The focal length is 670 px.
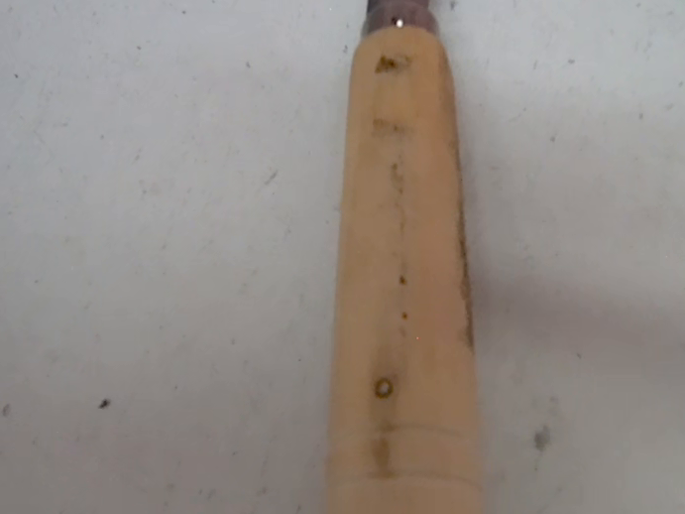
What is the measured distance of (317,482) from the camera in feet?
0.374

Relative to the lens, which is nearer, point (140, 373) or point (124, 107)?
point (140, 373)

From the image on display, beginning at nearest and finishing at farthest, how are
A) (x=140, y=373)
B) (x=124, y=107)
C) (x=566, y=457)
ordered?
1. (x=566, y=457)
2. (x=140, y=373)
3. (x=124, y=107)

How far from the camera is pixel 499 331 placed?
0.120m

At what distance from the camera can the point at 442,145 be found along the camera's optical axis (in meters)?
0.120

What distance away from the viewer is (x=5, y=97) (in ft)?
0.559

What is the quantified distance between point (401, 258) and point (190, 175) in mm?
61

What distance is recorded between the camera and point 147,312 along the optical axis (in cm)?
13.5

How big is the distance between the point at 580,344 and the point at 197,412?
0.232 feet

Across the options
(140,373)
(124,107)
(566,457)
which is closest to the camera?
(566,457)

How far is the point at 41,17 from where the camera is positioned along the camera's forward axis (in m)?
0.181

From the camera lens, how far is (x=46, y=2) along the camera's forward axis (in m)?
0.183

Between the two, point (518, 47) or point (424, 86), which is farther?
point (518, 47)

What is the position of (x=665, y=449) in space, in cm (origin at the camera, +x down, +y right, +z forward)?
(3.0, 5.4, 10.5)

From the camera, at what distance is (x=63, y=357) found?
13.4 cm

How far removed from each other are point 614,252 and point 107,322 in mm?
99

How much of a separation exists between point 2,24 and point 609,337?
165 mm

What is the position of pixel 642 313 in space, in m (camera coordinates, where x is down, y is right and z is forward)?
(0.010, 0.054, 0.116)

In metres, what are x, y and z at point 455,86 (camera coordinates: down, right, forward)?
(-0.034, 0.025, 0.145)

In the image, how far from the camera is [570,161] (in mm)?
132

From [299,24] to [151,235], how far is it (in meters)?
0.059

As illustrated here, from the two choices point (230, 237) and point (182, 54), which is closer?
point (230, 237)
